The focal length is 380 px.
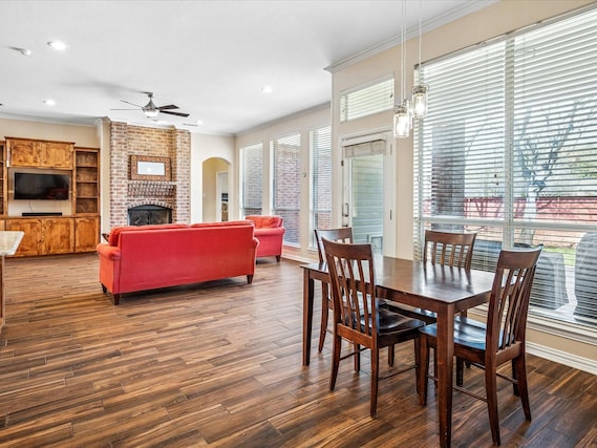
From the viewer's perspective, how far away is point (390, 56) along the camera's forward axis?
425cm

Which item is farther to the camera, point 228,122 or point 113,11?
point 228,122

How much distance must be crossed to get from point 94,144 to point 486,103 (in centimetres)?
812

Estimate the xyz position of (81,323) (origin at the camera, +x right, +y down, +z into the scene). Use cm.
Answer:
(-209, 96, 362)

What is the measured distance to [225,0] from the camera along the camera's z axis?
3382 mm

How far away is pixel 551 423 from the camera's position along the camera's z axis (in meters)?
2.06

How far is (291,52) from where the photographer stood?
4546 mm

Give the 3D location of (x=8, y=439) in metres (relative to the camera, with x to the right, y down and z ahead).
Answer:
(-1.44, 1.07, 1.87)

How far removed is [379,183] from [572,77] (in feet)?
6.73

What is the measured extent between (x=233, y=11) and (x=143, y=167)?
5.79 m

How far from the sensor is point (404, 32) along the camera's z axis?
391cm

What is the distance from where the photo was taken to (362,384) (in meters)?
2.48

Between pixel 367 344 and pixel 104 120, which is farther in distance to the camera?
pixel 104 120

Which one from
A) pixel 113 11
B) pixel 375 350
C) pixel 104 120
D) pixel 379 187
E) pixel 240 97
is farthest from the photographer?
pixel 104 120

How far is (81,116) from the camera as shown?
7820 millimetres

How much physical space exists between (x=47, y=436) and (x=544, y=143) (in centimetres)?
383

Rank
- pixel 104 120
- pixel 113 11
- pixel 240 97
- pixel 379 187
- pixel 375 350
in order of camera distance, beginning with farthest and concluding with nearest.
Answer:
pixel 104 120 > pixel 240 97 > pixel 379 187 > pixel 113 11 > pixel 375 350

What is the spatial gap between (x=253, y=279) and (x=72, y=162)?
5115mm

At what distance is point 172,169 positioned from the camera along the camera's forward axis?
892 centimetres

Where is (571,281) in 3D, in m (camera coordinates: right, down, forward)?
(2.11, 0.45, 2.94)

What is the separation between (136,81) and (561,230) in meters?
5.59

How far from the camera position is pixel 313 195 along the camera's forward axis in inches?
281
